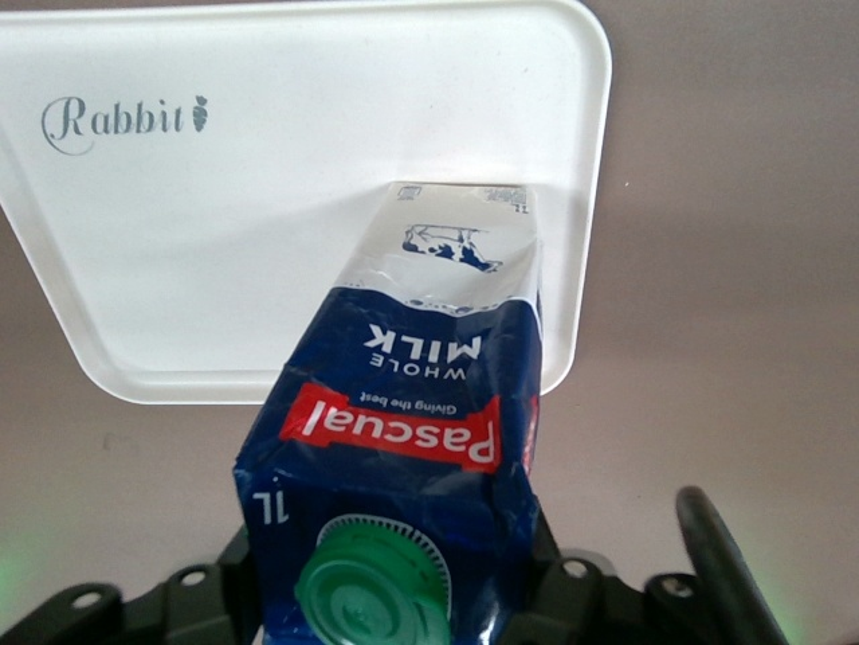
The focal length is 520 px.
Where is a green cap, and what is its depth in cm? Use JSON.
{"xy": [368, 590], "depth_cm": 10.2}
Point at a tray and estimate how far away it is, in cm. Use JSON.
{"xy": [201, 157], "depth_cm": 26.0}
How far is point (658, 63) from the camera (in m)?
0.236
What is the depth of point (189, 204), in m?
0.273
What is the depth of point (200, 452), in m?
0.377
